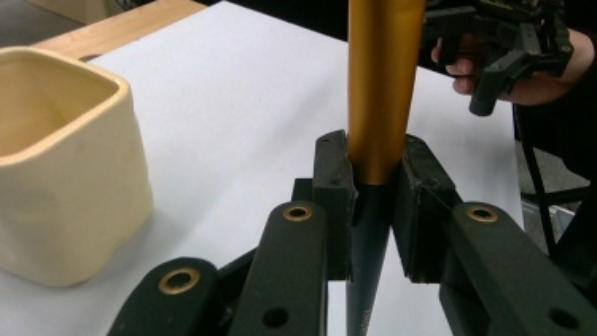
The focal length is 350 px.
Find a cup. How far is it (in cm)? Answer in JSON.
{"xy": [74, 193], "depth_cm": 17.3}
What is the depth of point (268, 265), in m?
0.059
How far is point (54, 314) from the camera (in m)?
0.203
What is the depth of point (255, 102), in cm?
39.3
